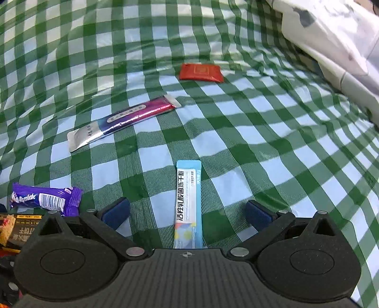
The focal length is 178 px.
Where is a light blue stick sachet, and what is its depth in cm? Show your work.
Location: (188, 204)
Edge pixels: (175, 204), (200, 204)
Apparent size = 200 - 175 = 25 px
Real size ≈ 2.1 cm
Depth = focal length × real size / apparent size = 178 × 2.1 / 25 = 15.0 cm
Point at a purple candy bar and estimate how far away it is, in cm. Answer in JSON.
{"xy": [45, 199], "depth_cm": 13.0}
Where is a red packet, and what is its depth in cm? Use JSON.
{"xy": [201, 72], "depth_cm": 29.9}
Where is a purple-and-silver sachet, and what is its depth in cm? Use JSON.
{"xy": [123, 123], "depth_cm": 20.8}
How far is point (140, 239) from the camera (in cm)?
12.3
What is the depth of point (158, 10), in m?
0.273
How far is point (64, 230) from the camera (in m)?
0.061
